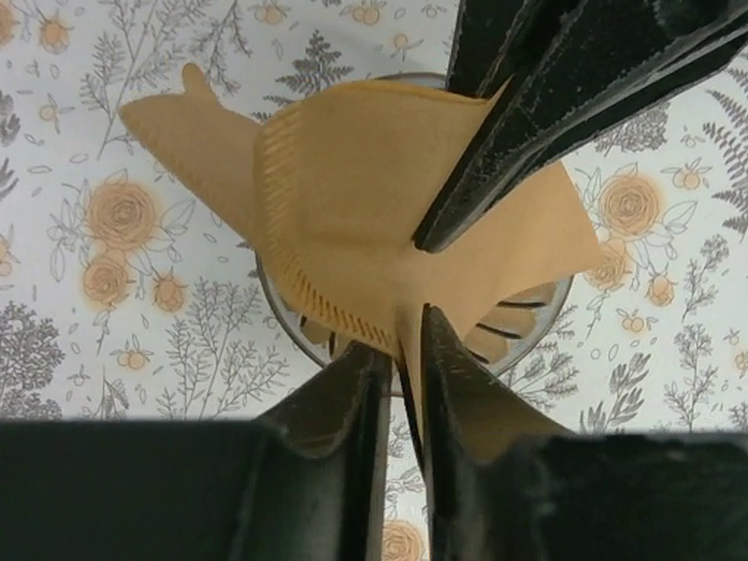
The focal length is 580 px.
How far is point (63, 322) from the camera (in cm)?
34.8
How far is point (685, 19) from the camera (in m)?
0.070
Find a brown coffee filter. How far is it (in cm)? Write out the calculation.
Location: (353, 162)
Edge pixels: (267, 270), (459, 97)
Span in pixels = √((459 − 267)² + (270 − 97)²) = 258 px
Physical span ≈ 4.4 cm
Depth = focal length × physical span ÷ span in pixels = 580 × 4.4 ÷ 258 = 9.9 cm
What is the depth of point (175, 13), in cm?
35.1
